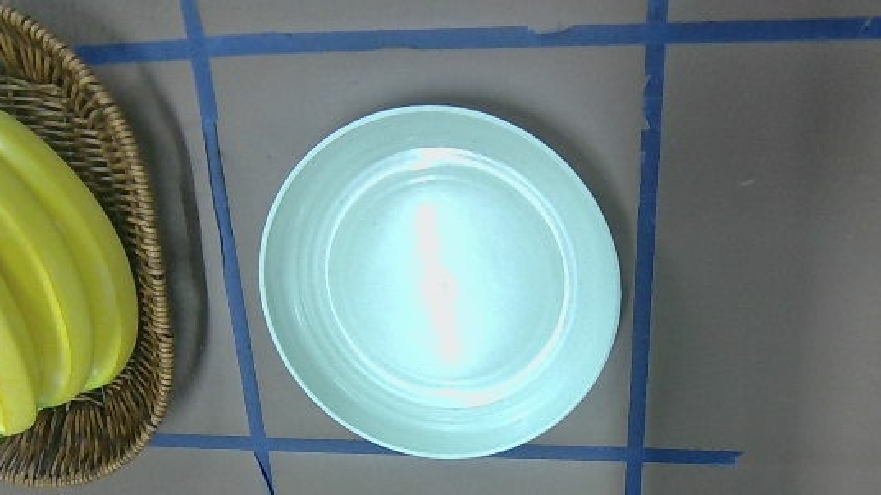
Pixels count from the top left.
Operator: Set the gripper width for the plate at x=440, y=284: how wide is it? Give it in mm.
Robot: 196 millimetres
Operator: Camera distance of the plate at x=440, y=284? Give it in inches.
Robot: 16.9 inches
